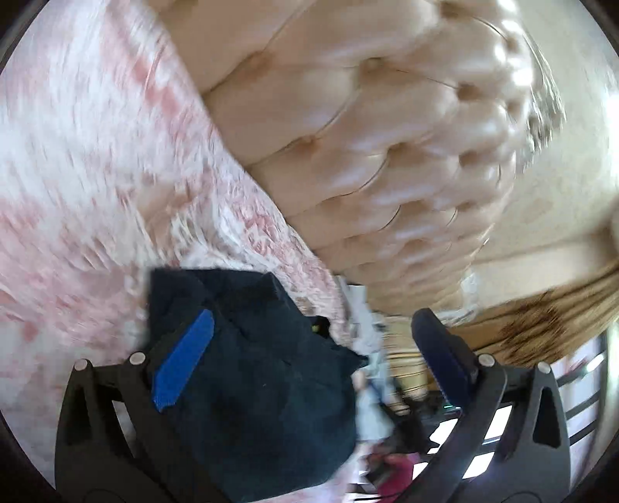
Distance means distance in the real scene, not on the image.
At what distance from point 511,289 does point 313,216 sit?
1.356 meters

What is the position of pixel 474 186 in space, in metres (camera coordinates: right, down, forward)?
(0.344, -0.127, 0.406)

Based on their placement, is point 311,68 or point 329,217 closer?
point 311,68

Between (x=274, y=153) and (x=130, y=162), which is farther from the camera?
(x=274, y=153)

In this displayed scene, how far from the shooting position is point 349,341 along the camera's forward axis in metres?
0.553

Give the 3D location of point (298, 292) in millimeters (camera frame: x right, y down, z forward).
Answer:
(-20, 71, 361)

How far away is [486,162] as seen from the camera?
0.367 metres

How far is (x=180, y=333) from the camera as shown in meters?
0.079

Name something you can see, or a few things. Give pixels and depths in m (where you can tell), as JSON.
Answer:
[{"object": "clutter", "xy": [391, 457]}, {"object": "bright window", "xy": [499, 418]}, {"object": "bedspread", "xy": [97, 163]}, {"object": "cream wall", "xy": [557, 209]}, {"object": "tufted peach headboard", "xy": [379, 128], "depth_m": 0.306}]

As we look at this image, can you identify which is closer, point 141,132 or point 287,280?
point 141,132

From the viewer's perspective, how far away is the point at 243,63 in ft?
0.730

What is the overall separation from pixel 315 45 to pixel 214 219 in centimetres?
23.9

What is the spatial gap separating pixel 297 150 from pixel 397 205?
8.65 inches

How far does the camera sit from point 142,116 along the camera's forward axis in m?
0.141

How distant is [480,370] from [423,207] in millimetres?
439

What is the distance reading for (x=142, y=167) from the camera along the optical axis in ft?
0.468

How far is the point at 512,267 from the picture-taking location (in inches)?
41.85

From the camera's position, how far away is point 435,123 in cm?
29.8
